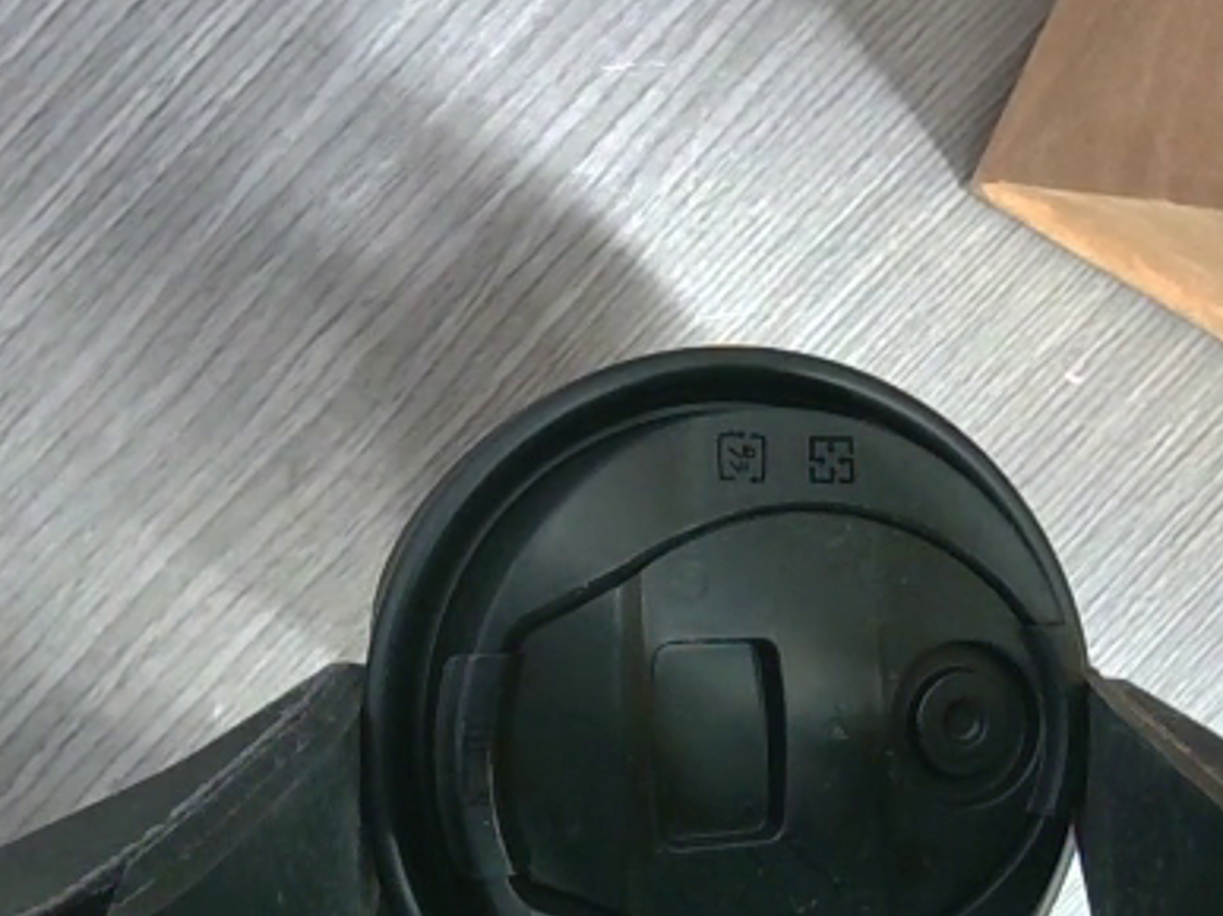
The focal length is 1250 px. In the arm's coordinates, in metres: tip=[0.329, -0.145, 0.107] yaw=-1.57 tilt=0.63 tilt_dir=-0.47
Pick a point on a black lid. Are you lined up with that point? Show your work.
Black lid: at (728, 728)
Spot straight below the gripper: (733, 695)
Error right in the image ≈ -0.006 m
Error up in the image ≈ 0.005 m (measured in the arm's xy plane; from this camera angle, the point appears below the landing spot)
Image right, in the arm's axes = (cos(yaw), sin(yaw)) = (cos(-1.57), sin(-1.57)) = (0.001, -1.000)
Image up, in the arm's axes = (-sin(yaw), cos(yaw)) = (1.000, 0.001)
Move = error right × image right + error up × image up = -0.006 × (0.001, -1.000) + 0.005 × (1.000, 0.001) = (0.005, 0.006) m
New position = tip + move = (0.329, -0.145) + (0.005, 0.006) = (0.334, -0.139) m
Length of the move = √(0.005² + 0.006²) = 0.008 m
Lined up (within 0.02 m)? 0.008 < 0.02, so yes
